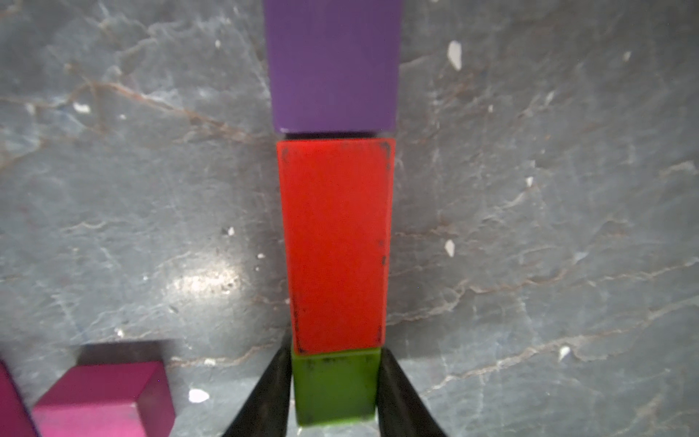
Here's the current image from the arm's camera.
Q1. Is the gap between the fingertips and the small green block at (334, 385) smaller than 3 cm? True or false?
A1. true

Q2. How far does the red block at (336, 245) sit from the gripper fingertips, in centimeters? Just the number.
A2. 5.2

